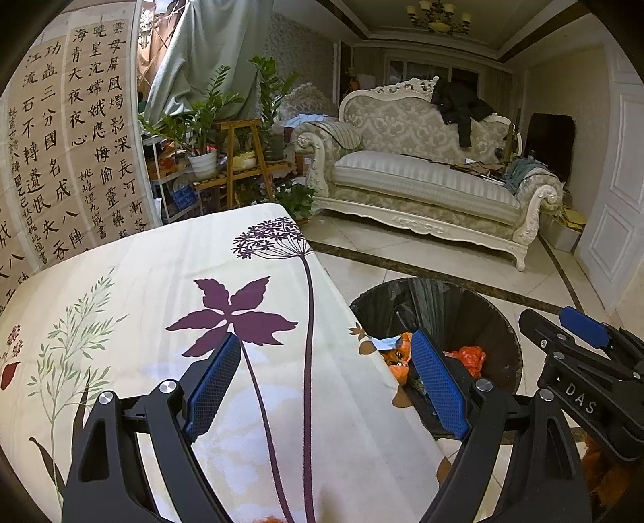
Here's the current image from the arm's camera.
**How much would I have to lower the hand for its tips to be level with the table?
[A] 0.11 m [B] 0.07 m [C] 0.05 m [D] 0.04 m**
[B]

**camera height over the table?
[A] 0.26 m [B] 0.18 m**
[B]

